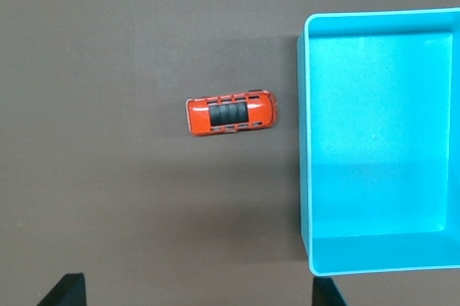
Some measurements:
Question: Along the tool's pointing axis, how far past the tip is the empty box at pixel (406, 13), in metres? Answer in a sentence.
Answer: Only counting the approach direction, the empty box at pixel (406, 13) is forward of the fingertip plane by 0.290 m.

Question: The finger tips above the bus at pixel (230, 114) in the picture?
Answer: No.

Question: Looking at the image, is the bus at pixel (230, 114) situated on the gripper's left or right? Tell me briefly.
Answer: The bus at pixel (230, 114) lies to the gripper's right.

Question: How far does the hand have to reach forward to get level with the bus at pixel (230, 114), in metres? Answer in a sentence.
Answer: The remaining forward travel before the fingers are even with the bus at pixel (230, 114) is 0.348 m.

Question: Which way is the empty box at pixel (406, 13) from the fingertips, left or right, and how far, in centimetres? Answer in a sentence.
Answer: I need to move sideways to line up with the empty box at pixel (406, 13), and the move is 21.6 cm to the right.

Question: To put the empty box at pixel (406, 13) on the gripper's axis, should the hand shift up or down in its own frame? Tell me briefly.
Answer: Go up.

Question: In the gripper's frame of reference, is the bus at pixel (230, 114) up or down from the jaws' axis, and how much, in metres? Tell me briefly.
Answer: The gripper should go 0.061 m up.

